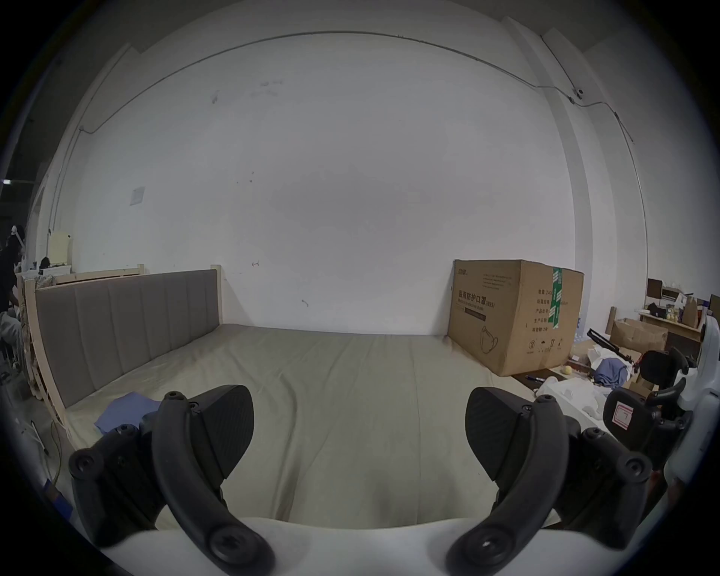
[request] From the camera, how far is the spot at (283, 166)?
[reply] 116.8 cm
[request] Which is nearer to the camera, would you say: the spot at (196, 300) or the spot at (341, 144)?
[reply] the spot at (196, 300)
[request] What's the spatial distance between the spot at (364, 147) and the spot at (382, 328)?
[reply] 117.2 cm
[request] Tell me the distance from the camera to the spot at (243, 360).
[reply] 76.5 cm
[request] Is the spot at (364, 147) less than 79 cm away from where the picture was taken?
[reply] no
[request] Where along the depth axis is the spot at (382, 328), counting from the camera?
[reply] 131.5 cm
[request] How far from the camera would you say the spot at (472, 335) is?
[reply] 102.3 cm
